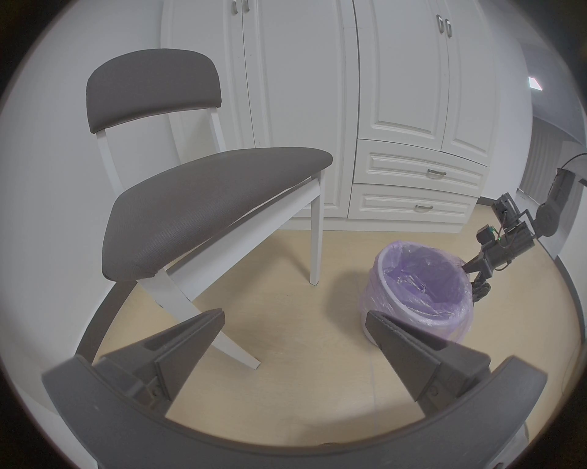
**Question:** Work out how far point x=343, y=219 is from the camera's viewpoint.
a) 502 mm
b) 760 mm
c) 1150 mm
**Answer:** b) 760 mm

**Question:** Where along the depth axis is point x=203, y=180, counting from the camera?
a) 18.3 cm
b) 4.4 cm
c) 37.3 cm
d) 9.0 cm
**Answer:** a) 18.3 cm

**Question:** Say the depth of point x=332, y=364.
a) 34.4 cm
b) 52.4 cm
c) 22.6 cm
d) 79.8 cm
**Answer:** a) 34.4 cm

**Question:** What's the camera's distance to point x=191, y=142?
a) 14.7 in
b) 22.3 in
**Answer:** b) 22.3 in

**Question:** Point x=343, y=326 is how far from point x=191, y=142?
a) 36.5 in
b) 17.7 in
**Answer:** a) 36.5 in

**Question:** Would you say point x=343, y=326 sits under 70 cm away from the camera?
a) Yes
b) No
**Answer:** a) Yes

